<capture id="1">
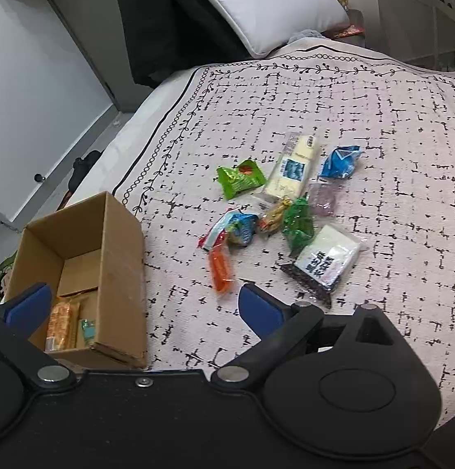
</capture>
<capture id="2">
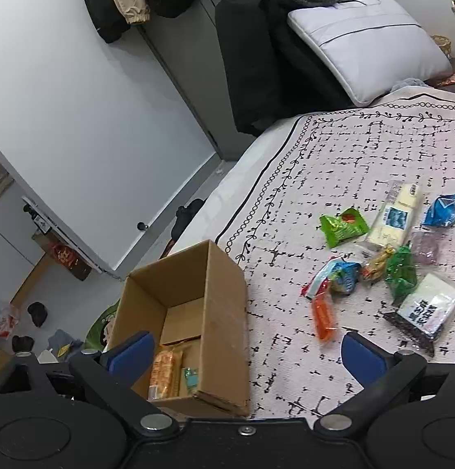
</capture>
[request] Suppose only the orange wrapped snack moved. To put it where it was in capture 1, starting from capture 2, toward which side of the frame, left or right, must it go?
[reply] left
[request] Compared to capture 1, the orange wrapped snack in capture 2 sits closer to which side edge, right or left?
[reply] right
